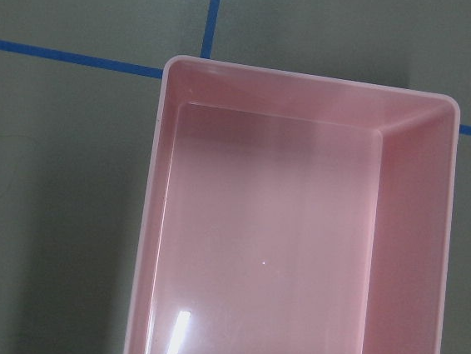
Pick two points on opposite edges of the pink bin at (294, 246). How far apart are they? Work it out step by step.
True size ≈ 24.4 cm
Opposite edges: (143, 215), (447, 257)
Size in pixels = sqrt((447 - 143)^2 + (257 - 215)^2) = 307 px
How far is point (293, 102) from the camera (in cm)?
36.7
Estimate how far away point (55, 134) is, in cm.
39.4
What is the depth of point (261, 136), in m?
0.403
